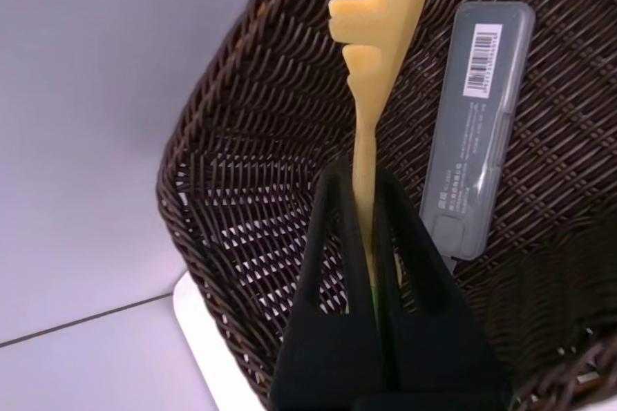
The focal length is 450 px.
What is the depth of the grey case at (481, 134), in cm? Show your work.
Physical size: about 3.6 cm
Endpoints: (435, 126), (509, 139)
Size in pixels = sqrt((509 - 435)^2 + (139 - 126)^2) = 75 px
Distance = focal length * physical size / size in pixels = 450 * 3.6 / 75 = 21.6 cm
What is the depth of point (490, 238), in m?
0.233
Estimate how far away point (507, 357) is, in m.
0.168
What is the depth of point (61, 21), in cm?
17.6
